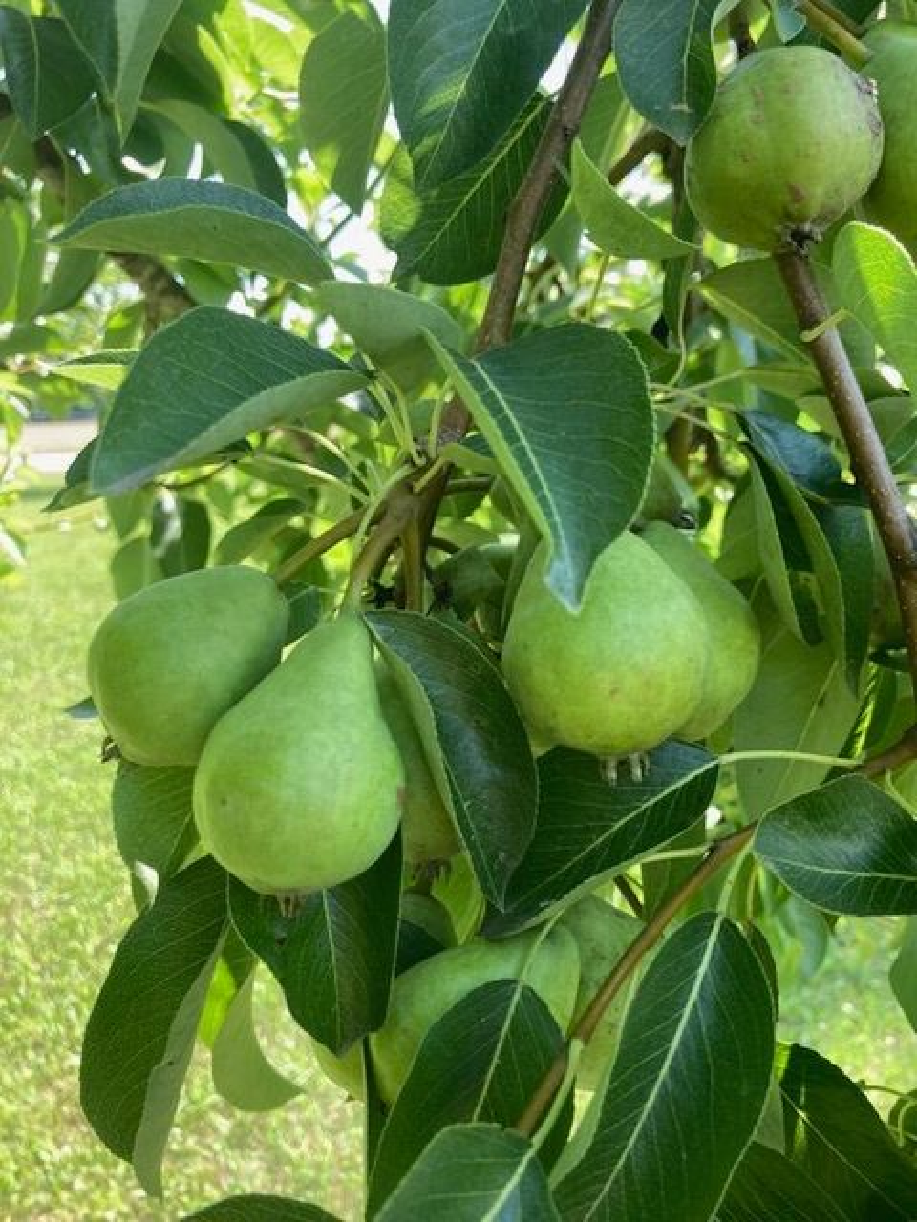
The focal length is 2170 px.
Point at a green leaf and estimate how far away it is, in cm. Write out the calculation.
Position in the image: (153, 1018)
Opposite edges: (119, 1156), (199, 862)
Size in pixels = sqrt((199 - 119)**2 + (1156 - 862)**2) = 305 px
Real size ~ 9.5 cm
Distance from the camera = focal length * real size / size in pixels = 2170 * 9.5 / 305 = 67.6 cm
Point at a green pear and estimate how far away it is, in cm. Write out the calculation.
Position in the image: (302, 770)
Opposite edges: (264, 892), (352, 615)
Size in pixels = sqrt((352 - 264)**2 + (892 - 615)**2) = 291 px
Real size ~ 7.6 cm
Distance from the camera = focal length * real size / size in pixels = 2170 * 7.6 / 291 = 56.7 cm
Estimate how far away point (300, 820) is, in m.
0.559
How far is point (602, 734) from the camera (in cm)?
59.3
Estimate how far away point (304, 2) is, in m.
0.986
